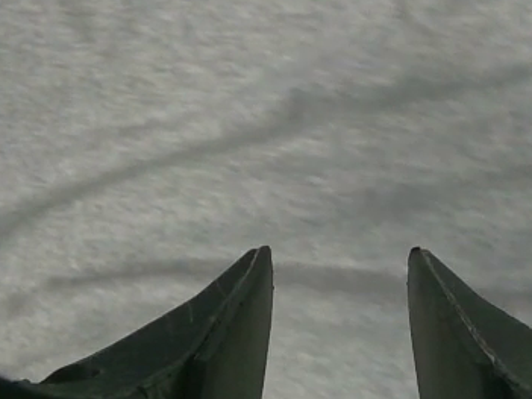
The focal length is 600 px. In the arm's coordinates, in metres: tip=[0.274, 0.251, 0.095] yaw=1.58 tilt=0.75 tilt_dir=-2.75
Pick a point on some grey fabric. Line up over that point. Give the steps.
Grey fabric: at (152, 47)
Where the gripper would land: (411, 201)
Gap right in the image ≈ -0.108 m
Gap up in the image ≈ 0.057 m
Image right, in the arm's axes = (cos(yaw), sin(yaw)) = (cos(1.58), sin(1.58)) = (-0.009, 1.000)
Image up, in the arm's axes = (-sin(yaw), cos(yaw)) = (-1.000, -0.009)
Move = gap right × image right + gap up × image up = -0.108 × (-0.009, 1.000) + 0.057 × (-1.000, -0.009) = (-0.056, -0.109) m
Target = tip + move = (0.274, 0.251) + (-0.056, -0.109) = (0.218, 0.142) m
Length of the move = √((-0.056)² + (-0.109)²) = 0.123 m
Lined up before the move (within 0.02 m)? 0.123 ≥ 0.02, so no
